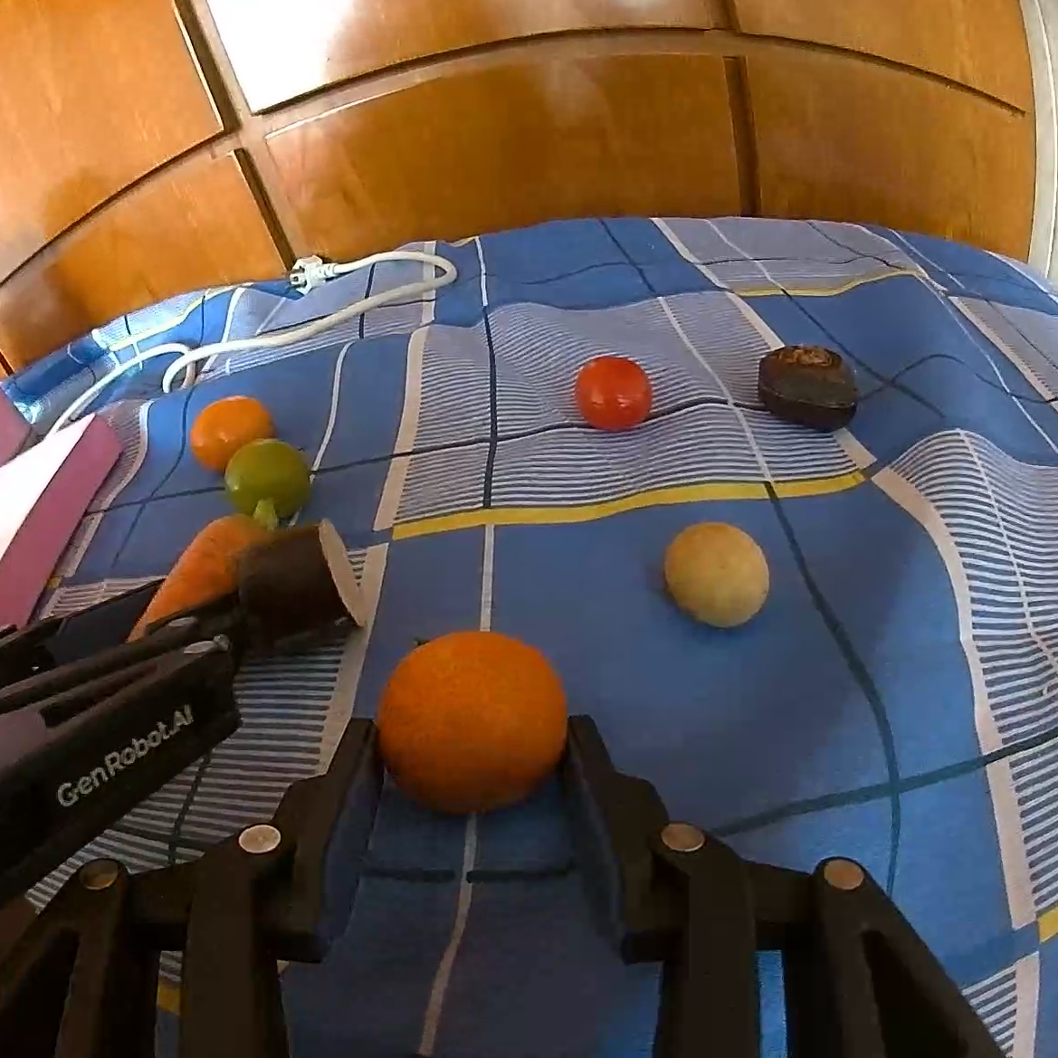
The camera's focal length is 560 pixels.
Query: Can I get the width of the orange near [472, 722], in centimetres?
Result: It measures about 3.8 cm.
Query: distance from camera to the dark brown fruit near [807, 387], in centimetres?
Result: It's about 16.5 cm away.
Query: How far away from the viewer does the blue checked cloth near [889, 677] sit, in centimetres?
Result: 10.0 cm, roughly.
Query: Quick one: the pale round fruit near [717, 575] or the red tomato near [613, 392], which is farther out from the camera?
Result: It's the red tomato.
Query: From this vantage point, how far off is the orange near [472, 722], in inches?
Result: 4.0 in.
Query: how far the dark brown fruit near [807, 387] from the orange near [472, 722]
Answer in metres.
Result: It comes to 0.168 m.
